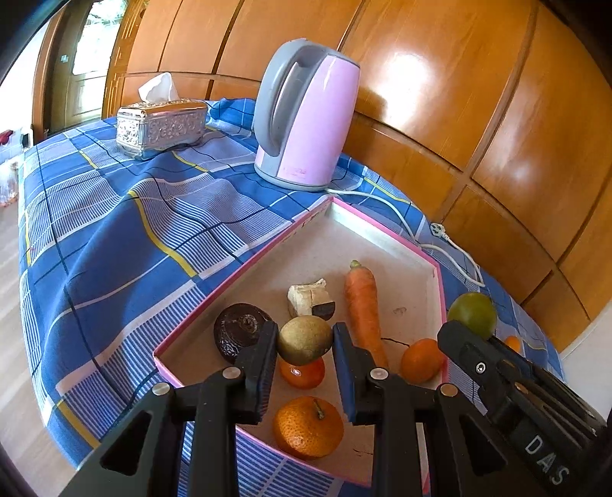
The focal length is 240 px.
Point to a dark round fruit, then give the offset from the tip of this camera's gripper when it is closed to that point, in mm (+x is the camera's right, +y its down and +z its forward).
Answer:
(237, 332), offset (-39, 5, 3)

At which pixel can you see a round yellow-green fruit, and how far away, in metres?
(305, 340), 0.104 metres

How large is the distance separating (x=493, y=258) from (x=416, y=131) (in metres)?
0.362

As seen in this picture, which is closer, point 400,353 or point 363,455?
point 363,455

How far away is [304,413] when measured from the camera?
100mm

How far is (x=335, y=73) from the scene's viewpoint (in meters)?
0.247

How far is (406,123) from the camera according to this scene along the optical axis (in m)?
0.408

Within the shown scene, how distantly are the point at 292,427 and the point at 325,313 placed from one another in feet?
0.292

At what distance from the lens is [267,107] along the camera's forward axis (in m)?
0.243

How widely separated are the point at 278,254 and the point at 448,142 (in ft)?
1.500

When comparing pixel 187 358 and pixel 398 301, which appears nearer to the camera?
pixel 187 358

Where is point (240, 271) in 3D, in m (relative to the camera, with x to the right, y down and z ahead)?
(-0.045, 0.004, 0.164)

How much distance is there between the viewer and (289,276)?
0.713ft

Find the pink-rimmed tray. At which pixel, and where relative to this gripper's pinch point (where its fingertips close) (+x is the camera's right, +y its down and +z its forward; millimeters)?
[244,267], offset (-42, -33, 37)

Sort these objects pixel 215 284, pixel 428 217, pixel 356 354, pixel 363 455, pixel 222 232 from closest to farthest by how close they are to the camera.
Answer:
1. pixel 356 354
2. pixel 363 455
3. pixel 215 284
4. pixel 222 232
5. pixel 428 217

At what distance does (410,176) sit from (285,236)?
0.398 meters

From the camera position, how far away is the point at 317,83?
25.5 cm

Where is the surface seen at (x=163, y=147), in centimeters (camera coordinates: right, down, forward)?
(-25.9, -21.8, 33.6)

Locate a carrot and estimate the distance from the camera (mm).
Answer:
(362,306), 192 mm

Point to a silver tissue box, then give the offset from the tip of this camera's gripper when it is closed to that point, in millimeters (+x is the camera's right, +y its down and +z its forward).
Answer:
[160, 126], offset (-250, -278, 170)

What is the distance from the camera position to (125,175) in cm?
26.4

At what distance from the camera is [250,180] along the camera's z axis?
348mm
